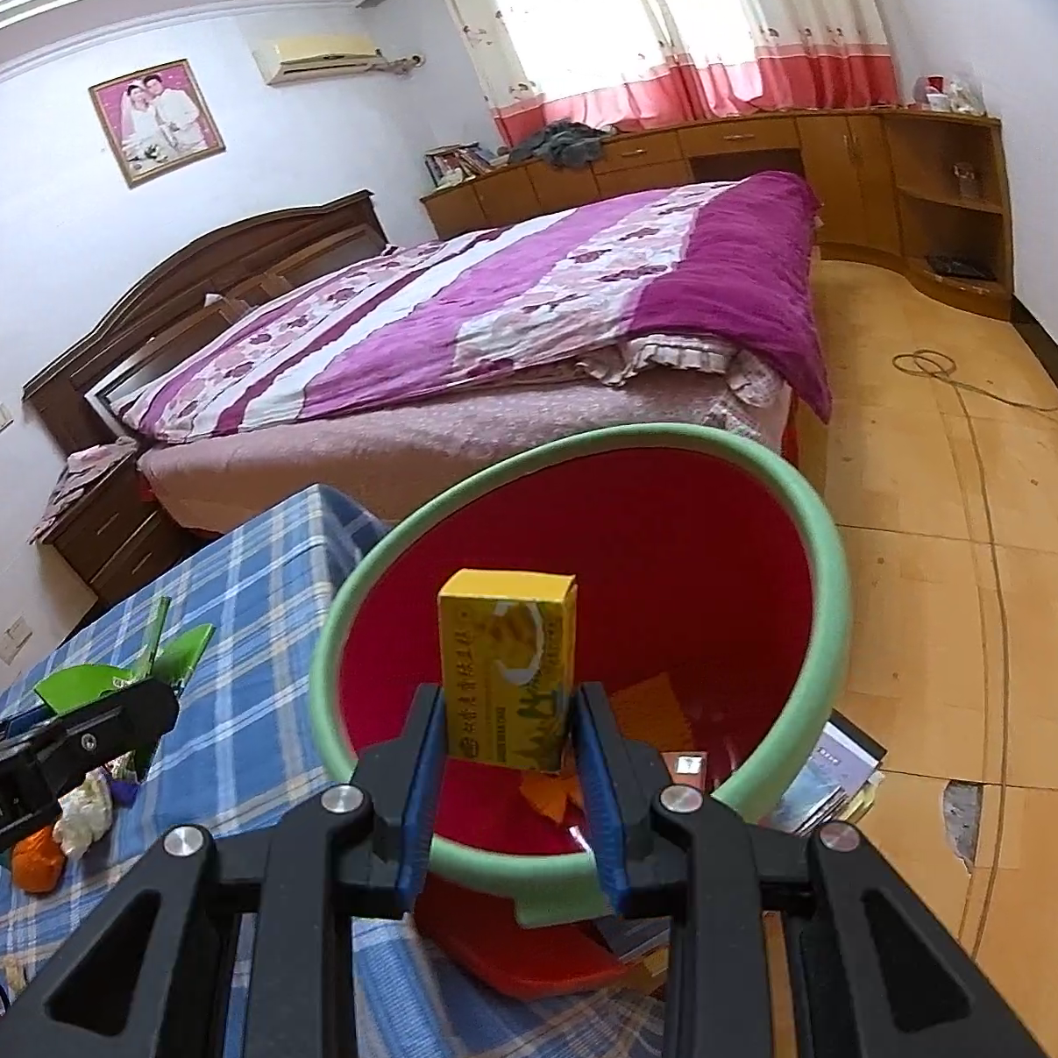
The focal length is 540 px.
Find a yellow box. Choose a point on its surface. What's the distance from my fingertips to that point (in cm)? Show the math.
Where the fingertips would meet: at (511, 711), depth: about 12.9 cm
Yellow box: at (507, 624), depth: about 10.7 cm
Forward = object depth - fingertip depth = 10.7 - 12.9 = -2.2 cm
Right of the fingertips: about -0.1 cm
Down from the fingertips: about -2.4 cm
Total distance = sqrt(forward^2 + right^2 + down^2) = sqrt((-2.2)^2 + (-0.1)^2 + (-2.4)^2) = 3.3 cm
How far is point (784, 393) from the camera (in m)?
0.538
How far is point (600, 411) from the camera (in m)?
0.607
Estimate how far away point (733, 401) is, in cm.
52.8
